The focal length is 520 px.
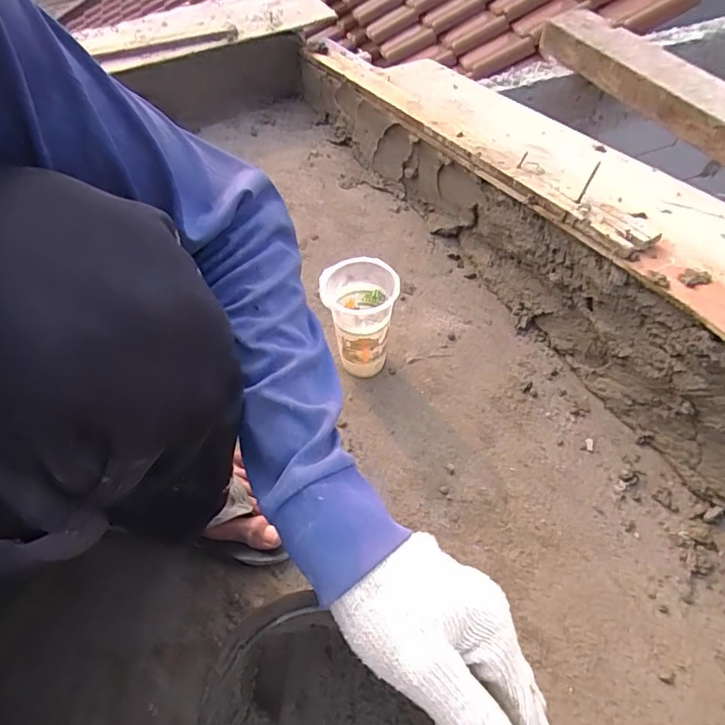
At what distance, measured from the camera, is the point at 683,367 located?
21.86 inches

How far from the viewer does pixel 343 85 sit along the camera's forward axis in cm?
96.2

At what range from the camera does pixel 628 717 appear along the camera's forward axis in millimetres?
480

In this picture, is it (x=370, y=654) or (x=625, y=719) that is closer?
(x=370, y=654)

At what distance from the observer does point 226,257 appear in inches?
13.14

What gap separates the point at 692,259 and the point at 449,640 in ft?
1.648

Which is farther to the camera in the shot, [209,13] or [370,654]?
[209,13]

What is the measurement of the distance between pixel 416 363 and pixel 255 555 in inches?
12.84

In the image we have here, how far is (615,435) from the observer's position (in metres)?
0.648

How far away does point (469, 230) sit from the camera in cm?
81.4

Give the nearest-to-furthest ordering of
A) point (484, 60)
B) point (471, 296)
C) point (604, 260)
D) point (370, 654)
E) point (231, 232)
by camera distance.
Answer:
point (370, 654) < point (231, 232) < point (604, 260) < point (471, 296) < point (484, 60)

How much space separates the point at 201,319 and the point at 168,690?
1.447 feet

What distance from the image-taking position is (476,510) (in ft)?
1.985

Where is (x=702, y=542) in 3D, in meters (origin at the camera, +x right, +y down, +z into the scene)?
(0.371, 0.196, 0.568)

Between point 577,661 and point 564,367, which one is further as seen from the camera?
point 564,367

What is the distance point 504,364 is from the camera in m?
0.712

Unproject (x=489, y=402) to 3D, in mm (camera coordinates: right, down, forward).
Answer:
(167, 53, 685)

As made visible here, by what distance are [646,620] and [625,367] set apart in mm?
279

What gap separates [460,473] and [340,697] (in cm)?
28.8

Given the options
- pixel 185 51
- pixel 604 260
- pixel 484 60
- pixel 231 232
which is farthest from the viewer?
pixel 484 60

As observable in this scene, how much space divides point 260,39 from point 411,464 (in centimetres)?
89.4

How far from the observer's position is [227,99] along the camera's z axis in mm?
1065

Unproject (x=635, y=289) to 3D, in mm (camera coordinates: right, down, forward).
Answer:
(300, -81, 571)
